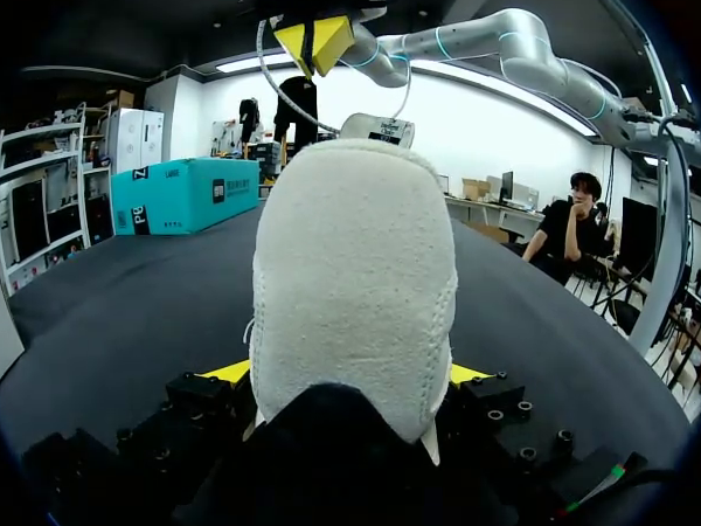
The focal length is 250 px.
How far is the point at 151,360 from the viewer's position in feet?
0.40

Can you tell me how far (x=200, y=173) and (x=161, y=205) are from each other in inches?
4.23

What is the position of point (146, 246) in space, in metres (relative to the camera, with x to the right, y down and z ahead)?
(-0.379, -0.034, 0.344)

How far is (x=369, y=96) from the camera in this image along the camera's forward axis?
273.3cm

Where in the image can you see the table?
[129, 299]

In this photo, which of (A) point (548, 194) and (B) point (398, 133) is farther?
(A) point (548, 194)

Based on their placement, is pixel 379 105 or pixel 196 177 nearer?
pixel 196 177

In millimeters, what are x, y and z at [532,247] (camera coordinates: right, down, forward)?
(1071, -100, 1168)

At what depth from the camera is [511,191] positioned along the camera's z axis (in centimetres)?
258.9

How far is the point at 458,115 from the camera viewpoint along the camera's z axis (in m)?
2.72

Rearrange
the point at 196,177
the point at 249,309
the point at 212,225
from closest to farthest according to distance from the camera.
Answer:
the point at 249,309, the point at 196,177, the point at 212,225

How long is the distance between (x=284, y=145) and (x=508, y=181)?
8.942ft

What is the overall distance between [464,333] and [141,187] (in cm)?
62.5

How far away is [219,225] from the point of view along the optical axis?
0.50 metres

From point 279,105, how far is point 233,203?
1837 millimetres

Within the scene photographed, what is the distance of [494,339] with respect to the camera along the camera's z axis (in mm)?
180

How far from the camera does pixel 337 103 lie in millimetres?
2779

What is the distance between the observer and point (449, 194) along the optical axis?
2.94 metres
